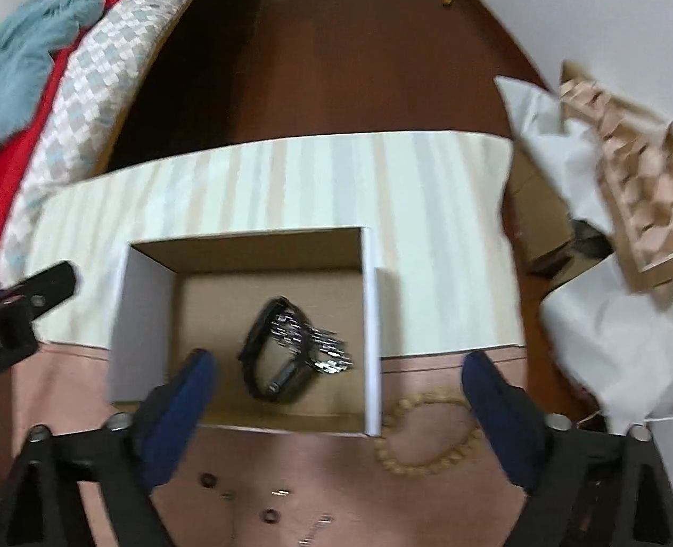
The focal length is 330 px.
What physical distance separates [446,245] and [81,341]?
368 mm

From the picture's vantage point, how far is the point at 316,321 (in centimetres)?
24.6

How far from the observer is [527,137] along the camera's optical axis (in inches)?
21.33

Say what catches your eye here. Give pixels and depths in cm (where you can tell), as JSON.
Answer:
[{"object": "silver chain-link bracelet", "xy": [312, 342]}, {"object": "curled strap", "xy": [264, 353], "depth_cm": 24.2}, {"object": "wooden bead bracelet", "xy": [425, 438]}]

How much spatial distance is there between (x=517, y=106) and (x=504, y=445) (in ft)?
2.547

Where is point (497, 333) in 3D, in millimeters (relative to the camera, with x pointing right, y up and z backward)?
(124, -47, -230)

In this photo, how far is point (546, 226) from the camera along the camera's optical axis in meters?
0.538

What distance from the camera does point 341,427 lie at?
177 millimetres

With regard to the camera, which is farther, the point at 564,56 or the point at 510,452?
the point at 564,56

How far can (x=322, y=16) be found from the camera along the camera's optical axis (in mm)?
1063

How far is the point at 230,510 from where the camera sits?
8.15 inches

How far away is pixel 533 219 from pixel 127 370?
0.691 m

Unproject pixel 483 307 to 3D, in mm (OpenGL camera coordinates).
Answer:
(114, -27, -237)

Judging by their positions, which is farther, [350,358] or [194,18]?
[194,18]

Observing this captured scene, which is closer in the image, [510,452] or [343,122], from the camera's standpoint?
[510,452]

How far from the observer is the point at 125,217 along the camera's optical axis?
11.80 inches

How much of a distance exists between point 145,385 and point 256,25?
4.796ft

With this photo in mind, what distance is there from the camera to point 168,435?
7.4 cm
